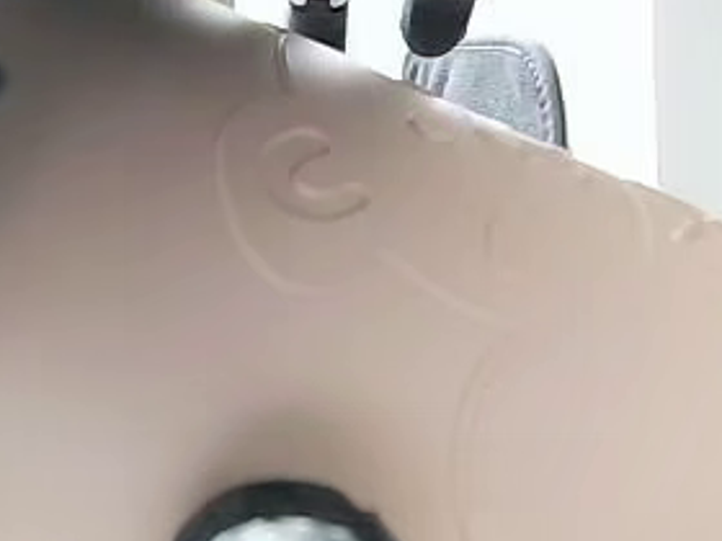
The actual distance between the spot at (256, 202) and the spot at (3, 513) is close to 3.9 cm.
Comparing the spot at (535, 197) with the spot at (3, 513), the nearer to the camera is the spot at (3, 513).
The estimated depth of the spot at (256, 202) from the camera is 8.8 cm.
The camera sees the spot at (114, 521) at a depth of 7.7 cm.
